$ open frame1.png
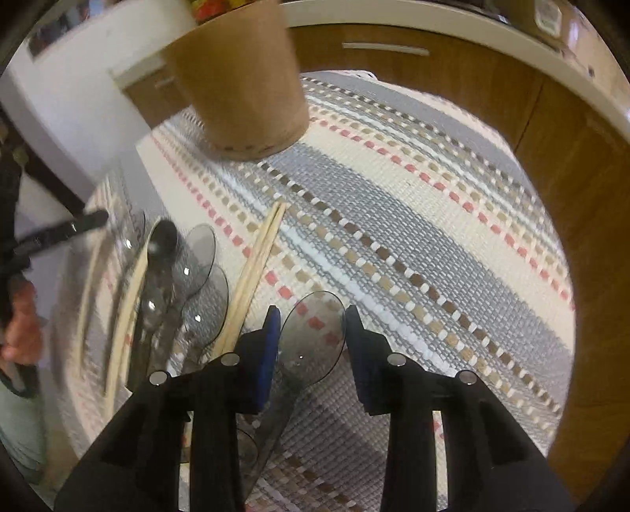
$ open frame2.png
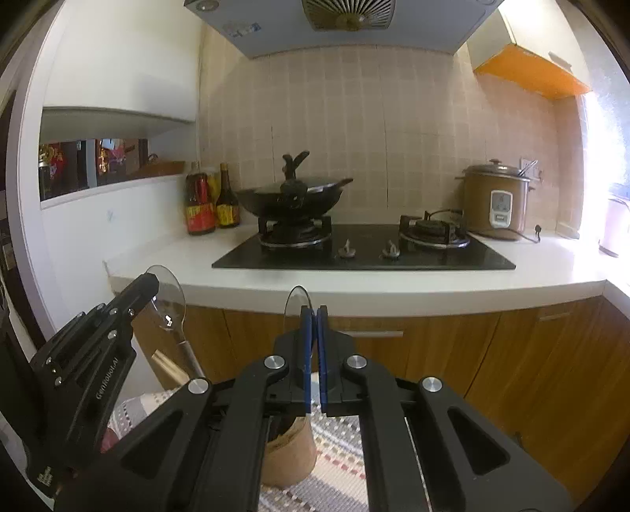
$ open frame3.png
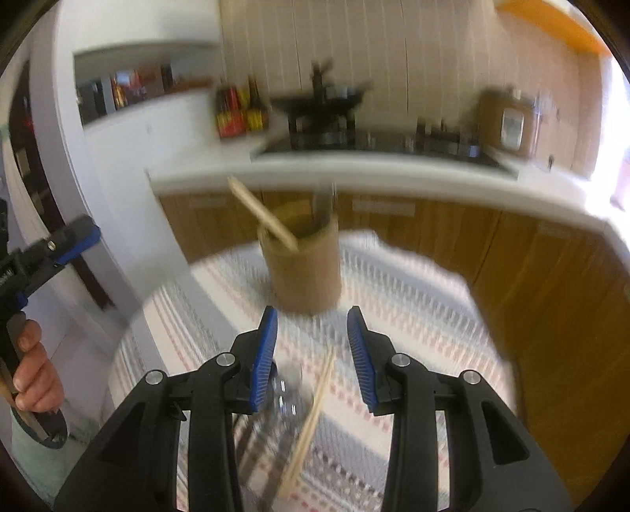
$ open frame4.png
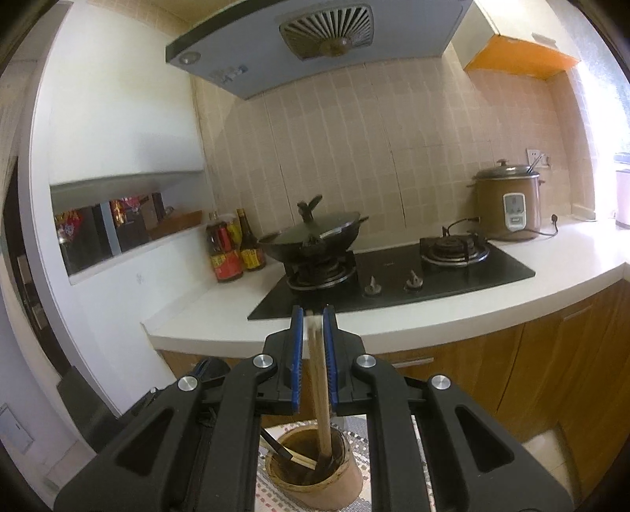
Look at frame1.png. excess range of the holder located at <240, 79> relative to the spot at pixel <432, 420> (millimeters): 73
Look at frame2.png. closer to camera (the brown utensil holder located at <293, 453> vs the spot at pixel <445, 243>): brown utensil holder located at <293, 453>
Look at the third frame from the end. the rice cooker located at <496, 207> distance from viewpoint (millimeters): 605
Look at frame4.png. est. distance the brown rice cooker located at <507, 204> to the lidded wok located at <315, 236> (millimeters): 626
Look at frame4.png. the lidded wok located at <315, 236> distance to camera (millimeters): 580
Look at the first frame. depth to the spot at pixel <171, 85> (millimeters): 413
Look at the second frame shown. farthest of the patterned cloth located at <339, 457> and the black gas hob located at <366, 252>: black gas hob
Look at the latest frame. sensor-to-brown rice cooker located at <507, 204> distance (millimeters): 576
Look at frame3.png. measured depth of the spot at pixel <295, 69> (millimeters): 817
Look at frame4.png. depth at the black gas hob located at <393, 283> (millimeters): 584
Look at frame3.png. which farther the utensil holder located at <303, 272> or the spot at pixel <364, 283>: spot at pixel <364, 283>
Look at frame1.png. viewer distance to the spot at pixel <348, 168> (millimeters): 172
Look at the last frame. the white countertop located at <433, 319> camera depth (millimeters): 405
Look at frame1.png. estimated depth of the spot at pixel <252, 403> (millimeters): 60
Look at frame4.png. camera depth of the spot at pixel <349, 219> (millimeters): 649
